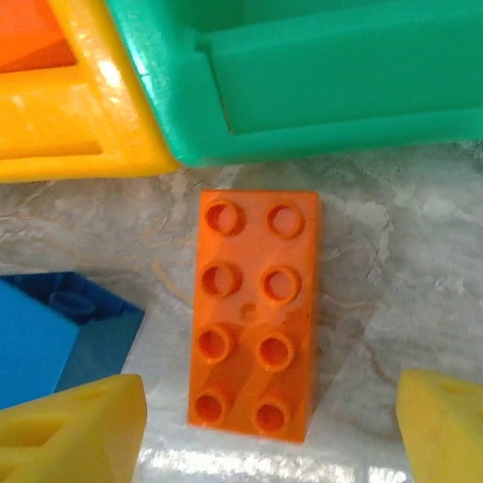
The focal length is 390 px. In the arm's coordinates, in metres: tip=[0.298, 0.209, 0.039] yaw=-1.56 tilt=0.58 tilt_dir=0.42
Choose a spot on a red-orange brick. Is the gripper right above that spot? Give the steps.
Red-orange brick: pixel (256, 317)
Spot straight below the gripper: (275, 386)
Error right in the image: about -0.005 m
Error up in the image: about 0.017 m
Image right, in the arm's axes = (cos(yaw), sin(yaw)) = (cos(-1.56), sin(-1.56)) = (0.011, -1.000)
Image up, in the arm's axes = (-sin(yaw), cos(yaw)) = (1.000, 0.011)
Move = error right * image right + error up * image up = -0.005 * (0.011, -1.000) + 0.017 * (1.000, 0.011) = (0.017, 0.005) m
Goal = tip + move = (0.298, 0.209) + (0.017, 0.005) = (0.315, 0.214) m
Distance to move = sqrt(0.017^2 + 0.005^2) = 0.018 m
Lined up (within 0.02 m)? 0.018 < 0.02, so yes
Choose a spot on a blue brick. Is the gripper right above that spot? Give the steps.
Blue brick: pixel (34, 342)
Spot straight below the gripper: (275, 386)
Error right in the image: about -0.061 m
Error up in the image: about 0.012 m
Image right, in the arm's axes = (cos(yaw), sin(yaw)) = (cos(-1.56), sin(-1.56)) = (0.011, -1.000)
Image up, in the arm's axes = (-sin(yaw), cos(yaw)) = (1.000, 0.011)
Move = error right * image right + error up * image up = -0.061 * (0.011, -1.000) + 0.012 * (1.000, 0.011) = (0.011, 0.061) m
Goal = tip + move = (0.298, 0.209) + (0.011, 0.061) = (0.309, 0.270) m
Distance to move = sqrt(0.011^2 + 0.061^2) = 0.062 m
Lined up (within 0.02 m)? 0.062 >= 0.02, so no
